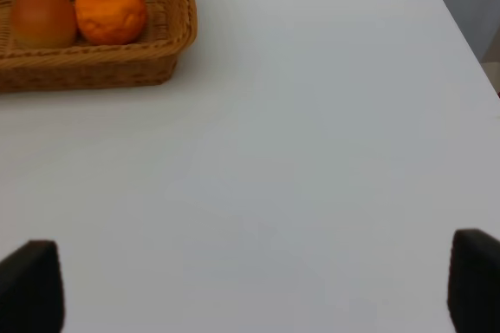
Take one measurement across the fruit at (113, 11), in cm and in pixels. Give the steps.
Real span ≈ 6.8 cm
Edges: (76, 11), (146, 11)
Apparent span = 146 - 76 = 70 px
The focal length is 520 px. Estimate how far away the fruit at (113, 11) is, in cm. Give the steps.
Distance = focal length · real span / apparent span = 520 · 6.8 / 70 = 50.5 cm
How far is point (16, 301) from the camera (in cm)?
9.8
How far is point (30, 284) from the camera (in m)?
0.103
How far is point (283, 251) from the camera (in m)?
0.407
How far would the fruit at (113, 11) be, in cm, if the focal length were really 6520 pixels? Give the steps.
Distance = focal length · real span / apparent span = 6520 · 6.8 / 70 = 633.4 cm
